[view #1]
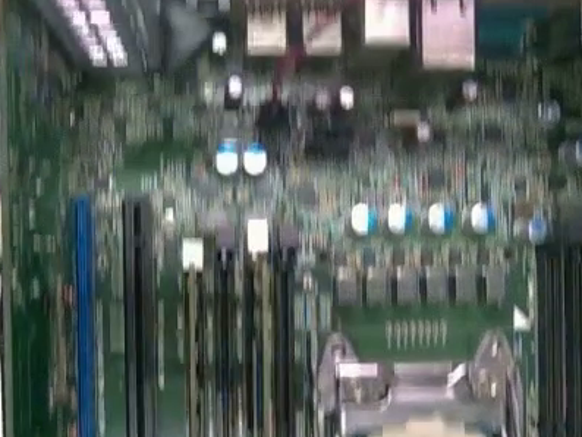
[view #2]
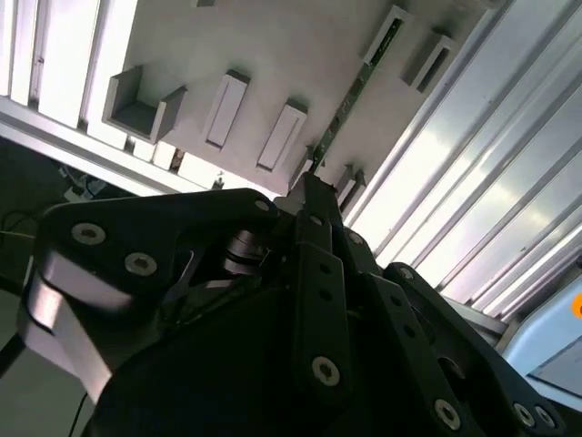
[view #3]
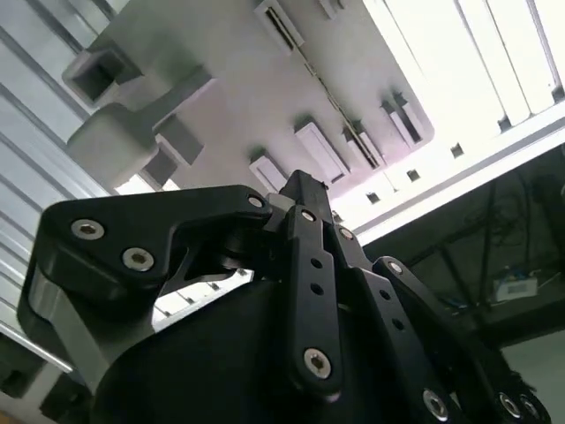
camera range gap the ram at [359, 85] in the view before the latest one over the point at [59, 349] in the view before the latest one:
169 millimetres
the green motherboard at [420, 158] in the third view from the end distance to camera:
211 millimetres
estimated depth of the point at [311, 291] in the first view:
202 millimetres
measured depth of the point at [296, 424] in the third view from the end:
197 millimetres
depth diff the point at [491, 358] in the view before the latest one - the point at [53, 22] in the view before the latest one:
-160 millimetres
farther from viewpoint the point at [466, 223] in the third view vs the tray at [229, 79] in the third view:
The point at [466, 223] in the third view
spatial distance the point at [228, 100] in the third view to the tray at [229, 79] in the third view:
16 millimetres
